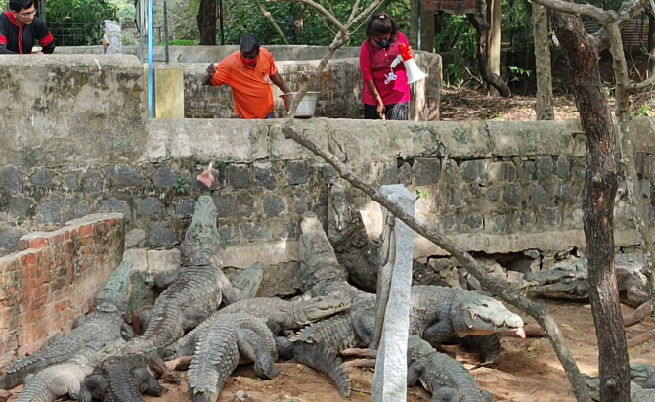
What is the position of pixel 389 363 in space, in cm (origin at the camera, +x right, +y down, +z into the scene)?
(32, 84, 464)

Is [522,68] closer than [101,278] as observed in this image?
No

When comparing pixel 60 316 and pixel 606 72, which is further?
pixel 606 72

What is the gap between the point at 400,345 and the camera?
183 inches

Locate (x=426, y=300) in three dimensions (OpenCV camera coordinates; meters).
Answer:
(0.77, 0.77, 6.96)

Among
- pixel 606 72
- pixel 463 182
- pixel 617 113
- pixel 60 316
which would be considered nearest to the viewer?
pixel 617 113

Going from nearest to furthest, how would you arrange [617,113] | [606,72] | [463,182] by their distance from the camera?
[617,113]
[463,182]
[606,72]

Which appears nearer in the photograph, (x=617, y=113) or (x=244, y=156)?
(x=617, y=113)

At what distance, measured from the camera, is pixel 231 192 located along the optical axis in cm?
747

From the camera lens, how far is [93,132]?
707cm

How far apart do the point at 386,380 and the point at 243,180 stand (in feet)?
10.5

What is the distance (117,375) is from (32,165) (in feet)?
6.90

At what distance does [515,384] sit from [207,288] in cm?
256

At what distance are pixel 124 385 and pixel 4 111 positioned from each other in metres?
2.48

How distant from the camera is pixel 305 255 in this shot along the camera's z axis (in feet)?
24.6

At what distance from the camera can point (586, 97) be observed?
4070mm

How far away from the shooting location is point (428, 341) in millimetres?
6852

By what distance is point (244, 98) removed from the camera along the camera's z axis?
8.43m

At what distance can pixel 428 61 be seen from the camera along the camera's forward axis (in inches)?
418

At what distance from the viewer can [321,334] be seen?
6.55 metres

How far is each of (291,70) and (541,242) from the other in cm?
374

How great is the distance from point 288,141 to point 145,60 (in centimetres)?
392

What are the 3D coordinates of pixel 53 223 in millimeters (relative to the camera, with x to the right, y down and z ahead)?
(-2147, 176, 7039)
